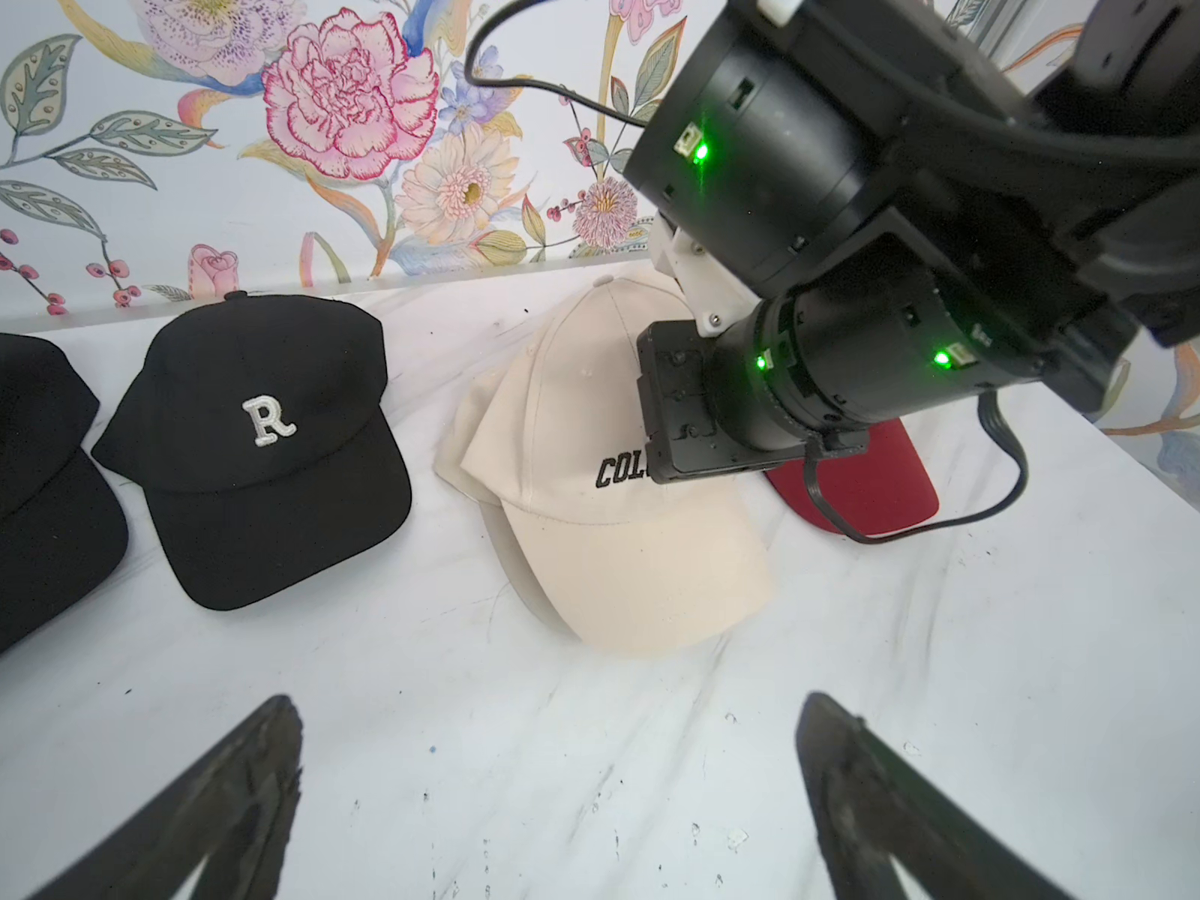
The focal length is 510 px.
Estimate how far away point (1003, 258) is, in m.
0.120
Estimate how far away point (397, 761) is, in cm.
29.4
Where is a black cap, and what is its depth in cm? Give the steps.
Position in the image: (250, 436)
Endpoints: (198, 308), (322, 569)
Size in the image = sqrt((322 - 198)**2 + (569 - 308)**2) = 289 px
Real size ~ 19.9 cm
Distance = focal length * real size / size in the image = 510 * 19.9 / 289 = 35.1 cm
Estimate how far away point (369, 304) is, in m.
0.526
